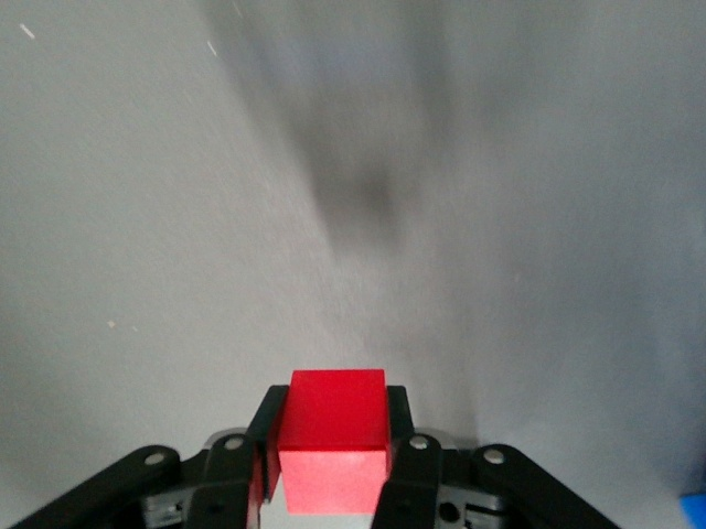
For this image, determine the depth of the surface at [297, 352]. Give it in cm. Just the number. 25.3
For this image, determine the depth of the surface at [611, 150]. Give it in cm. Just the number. 19.2
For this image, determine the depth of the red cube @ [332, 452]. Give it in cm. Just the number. 13.0
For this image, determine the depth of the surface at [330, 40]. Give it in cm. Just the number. 16.7
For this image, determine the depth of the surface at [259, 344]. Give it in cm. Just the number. 24.9
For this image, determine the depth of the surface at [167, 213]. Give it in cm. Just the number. 20.5
